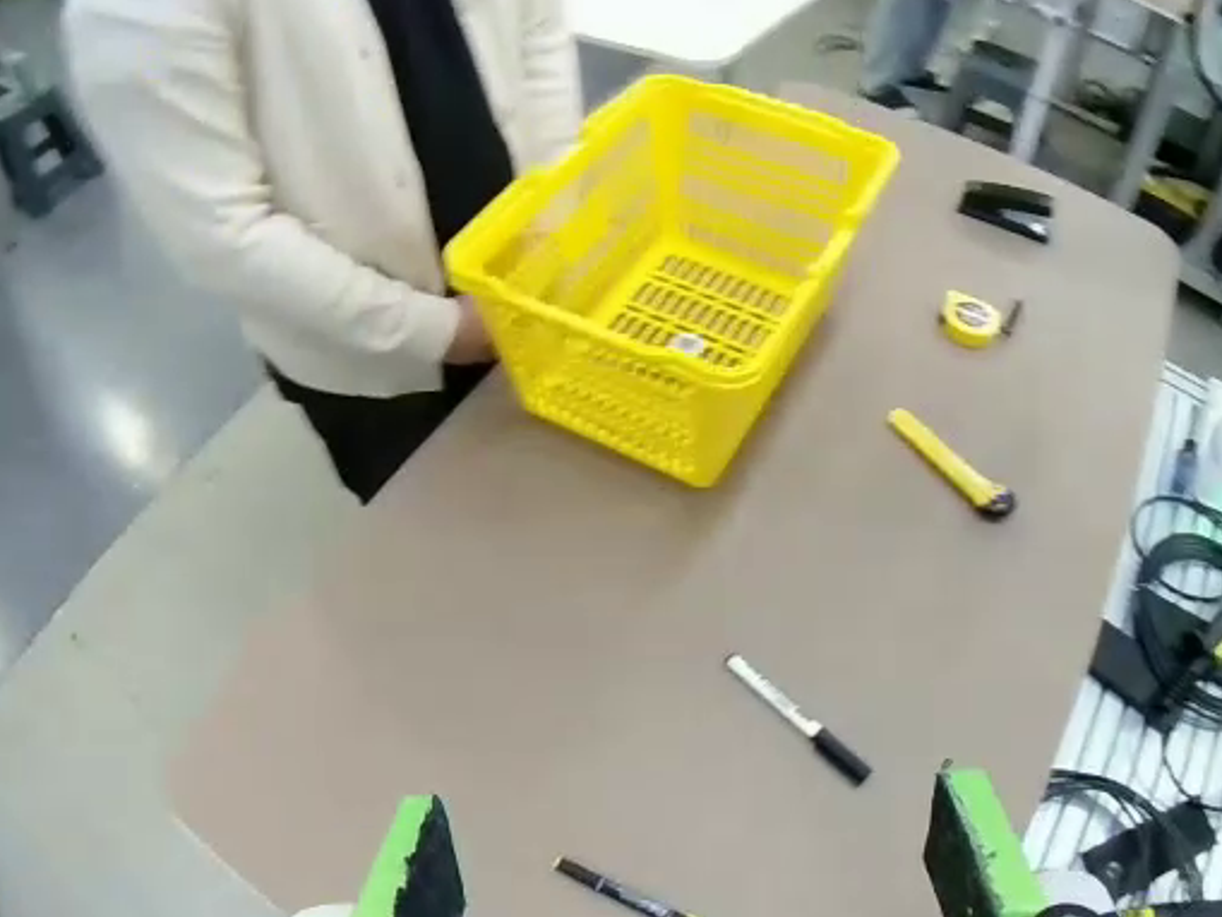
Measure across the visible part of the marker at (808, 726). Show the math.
Real size ≈ 13.8 cm
Opposite edges: (731, 655), (865, 779)
Size in pixels = √((865 - 731)² + (779 - 655)²) = 183 px
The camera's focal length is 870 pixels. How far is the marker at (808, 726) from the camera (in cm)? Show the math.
Distance from the camera = focal length × real size / size in pixels = 870 × 13.8 / 183 = 65.6 cm
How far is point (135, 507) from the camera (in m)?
1.777
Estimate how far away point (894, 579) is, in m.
0.701
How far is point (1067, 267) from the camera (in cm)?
92.9
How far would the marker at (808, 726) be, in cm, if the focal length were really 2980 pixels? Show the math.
Distance from the camera = focal length × real size / size in pixels = 2980 × 13.8 / 183 = 224.7 cm
